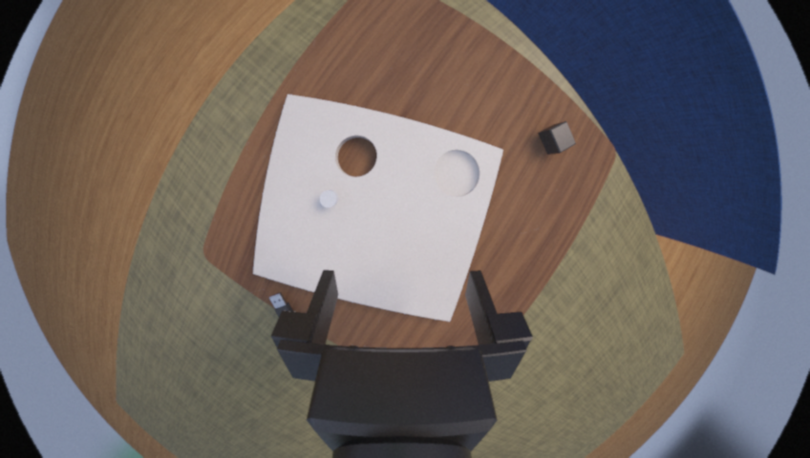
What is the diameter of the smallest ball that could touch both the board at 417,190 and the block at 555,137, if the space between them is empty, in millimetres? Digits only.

44

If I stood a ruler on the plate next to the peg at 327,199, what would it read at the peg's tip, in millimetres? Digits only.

9

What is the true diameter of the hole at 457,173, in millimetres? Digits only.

37

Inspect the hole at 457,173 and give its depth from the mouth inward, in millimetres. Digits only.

6

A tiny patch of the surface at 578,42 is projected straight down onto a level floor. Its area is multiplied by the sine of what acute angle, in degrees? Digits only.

0

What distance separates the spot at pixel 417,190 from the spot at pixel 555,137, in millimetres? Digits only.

123

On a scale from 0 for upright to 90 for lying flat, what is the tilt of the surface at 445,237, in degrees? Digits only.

90

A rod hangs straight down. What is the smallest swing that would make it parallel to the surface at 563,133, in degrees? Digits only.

90

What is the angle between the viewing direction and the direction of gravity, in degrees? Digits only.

12

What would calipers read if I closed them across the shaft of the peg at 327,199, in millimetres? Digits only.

12

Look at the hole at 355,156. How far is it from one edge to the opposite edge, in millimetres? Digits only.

32

